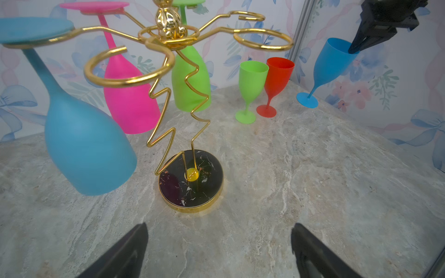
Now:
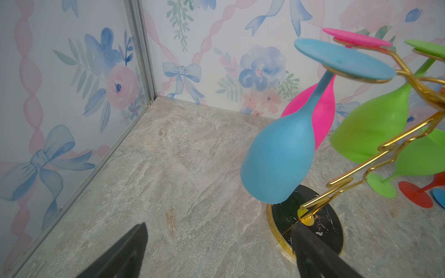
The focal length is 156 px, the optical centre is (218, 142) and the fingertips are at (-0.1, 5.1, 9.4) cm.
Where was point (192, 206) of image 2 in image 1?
[74, 242]
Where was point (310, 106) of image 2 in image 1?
[52, 86]
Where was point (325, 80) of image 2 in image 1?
[32, 58]
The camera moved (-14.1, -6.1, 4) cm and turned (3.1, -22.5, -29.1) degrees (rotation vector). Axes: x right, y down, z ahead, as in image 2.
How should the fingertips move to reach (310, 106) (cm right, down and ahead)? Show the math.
Match in image 1: (52, 86)
Lens distortion: small
Without the rotation = (52, 86) rotated by (-3.1, 22.5, 29.1) degrees = (179, 63)
Parallax in x = 179 - 310 = -131 px
Pixels from centre = 179 - 218 = -39 px
Depth = (focal length * move right - pixels from centre * move ahead) / parallax = (156 * (-14.1) - (-39) * 4) / (-131) = (-2199.6 - (-156)) / (-131) = -2043.6 / (-131) = 15.6 cm
Right of the camera: about 9.2 cm
Down from the camera: about -3.4 cm
From the fingertips = (right, down, depth) - fingertips = (9.2, -3.4, 15.6) - (-0.1, 5.1, 9.4) = (9.3, -8.5, 6.2) cm
Between the fingers? no
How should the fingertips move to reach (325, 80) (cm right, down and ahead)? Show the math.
Match in image 1: (32, 58)
Lens distortion: small
Without the rotation = (32, 58) rotated by (-3.1, 22.5, 29.1) degrees = (179, 41)
Parallax in x = 179 - 325 = -146 px
Pixels from centre = 179 - 218 = -39 px
Depth = (focal length * move right - pixels from centre * move ahead) / parallax = (156 * (-14.1) - (-39) * 4) / (-146) = (-2199.6 - (-156)) / (-146) = -2043.6 / (-146) = 14.0 cm
Right of the camera: about 9.6 cm
Down from the camera: about -5.2 cm
From the fingertips = (right, down, depth) - fingertips = (9.6, -5.2, 14.0) - (-0.1, 5.1, 9.4) = (9.7, -10.3, 4.6) cm
Between the fingers? no
